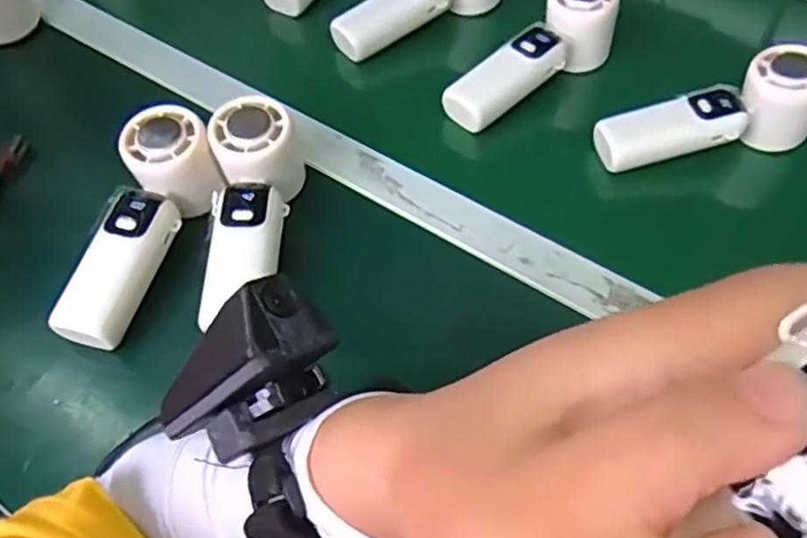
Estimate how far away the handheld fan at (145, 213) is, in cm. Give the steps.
Edges: (188, 109), (96, 349)
Actual size ≈ 17.1 cm
Size in the image = √((188 − 96)² + (349 − 109)²) = 257 px
Focal length ≈ 660 px
Distance = focal length × actual size ÷ size in the image = 660 × 17.1 ÷ 257 = 43.9 cm
